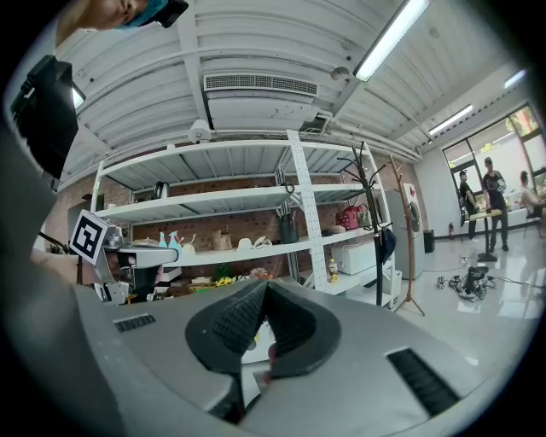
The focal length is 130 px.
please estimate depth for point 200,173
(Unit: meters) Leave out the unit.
1.281
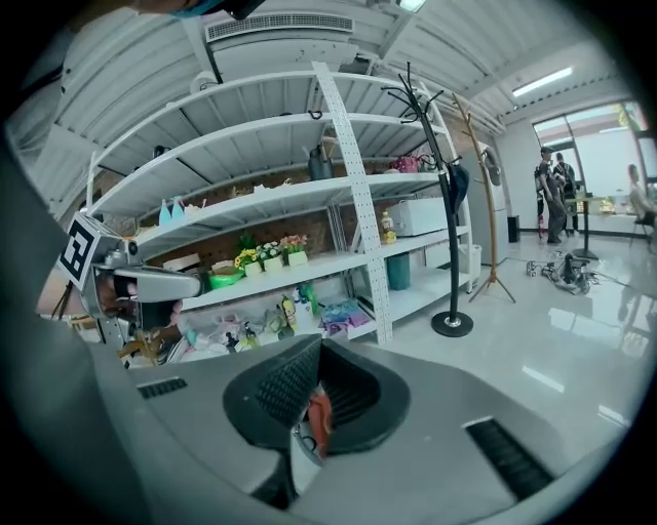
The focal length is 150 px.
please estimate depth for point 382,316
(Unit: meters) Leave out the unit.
0.898
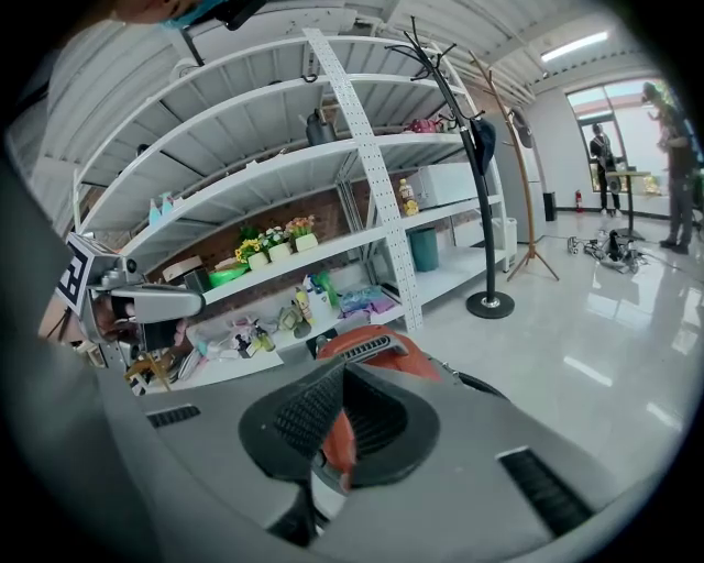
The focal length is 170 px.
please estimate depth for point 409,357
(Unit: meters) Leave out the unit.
0.251
